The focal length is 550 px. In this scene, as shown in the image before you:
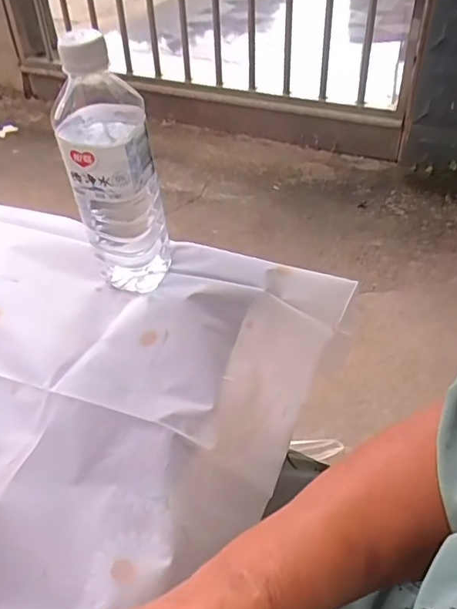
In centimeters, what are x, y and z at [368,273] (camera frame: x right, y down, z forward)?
(33.8, -7.5, 132.1)

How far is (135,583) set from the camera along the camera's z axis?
0.308m

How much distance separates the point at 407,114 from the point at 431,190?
0.217m

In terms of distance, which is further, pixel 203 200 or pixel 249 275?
pixel 203 200

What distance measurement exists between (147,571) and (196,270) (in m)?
0.268

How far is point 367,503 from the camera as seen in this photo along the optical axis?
28.2 cm

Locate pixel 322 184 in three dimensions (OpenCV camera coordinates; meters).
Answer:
(0.270, -0.344, 1.574)

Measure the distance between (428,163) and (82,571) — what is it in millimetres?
1510

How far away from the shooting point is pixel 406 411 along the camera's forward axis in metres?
1.020

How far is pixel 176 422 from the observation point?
37.7cm

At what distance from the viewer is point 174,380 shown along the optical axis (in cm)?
41.5

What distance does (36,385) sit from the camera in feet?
1.348

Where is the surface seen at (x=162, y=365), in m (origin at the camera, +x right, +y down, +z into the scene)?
(-0.051, 0.047, 0.426)

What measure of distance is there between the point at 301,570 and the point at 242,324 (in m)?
0.243

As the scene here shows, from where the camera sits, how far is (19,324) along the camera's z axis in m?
0.454

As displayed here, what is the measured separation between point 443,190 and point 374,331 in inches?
22.65

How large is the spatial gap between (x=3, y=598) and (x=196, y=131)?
1785 mm

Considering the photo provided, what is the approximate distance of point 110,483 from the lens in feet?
1.169

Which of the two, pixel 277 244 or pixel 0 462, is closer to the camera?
pixel 0 462

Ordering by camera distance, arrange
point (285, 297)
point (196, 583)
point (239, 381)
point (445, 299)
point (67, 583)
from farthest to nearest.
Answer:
point (445, 299)
point (285, 297)
point (239, 381)
point (67, 583)
point (196, 583)

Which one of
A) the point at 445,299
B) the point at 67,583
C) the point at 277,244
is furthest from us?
the point at 277,244

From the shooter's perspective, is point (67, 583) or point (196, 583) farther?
point (67, 583)

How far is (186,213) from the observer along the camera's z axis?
1.507 meters
